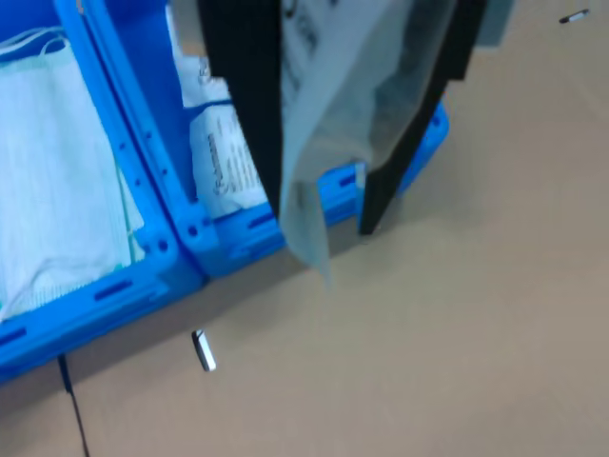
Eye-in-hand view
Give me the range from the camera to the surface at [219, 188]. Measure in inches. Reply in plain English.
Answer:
Seen from the camera, the surface at [219, 188] lies at a depth of 15 in.
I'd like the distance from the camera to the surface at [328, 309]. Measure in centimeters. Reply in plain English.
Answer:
In camera coordinates, the surface at [328, 309] has a depth of 37 cm.
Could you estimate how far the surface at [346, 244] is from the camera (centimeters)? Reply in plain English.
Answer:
In this image, the depth of the surface at [346, 244] is roughly 39 cm.
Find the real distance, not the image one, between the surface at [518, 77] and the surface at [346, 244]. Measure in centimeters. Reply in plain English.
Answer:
The actual distance between the surface at [518, 77] and the surface at [346, 244] is close to 19 cm.
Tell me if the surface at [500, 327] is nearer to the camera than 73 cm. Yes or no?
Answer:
yes
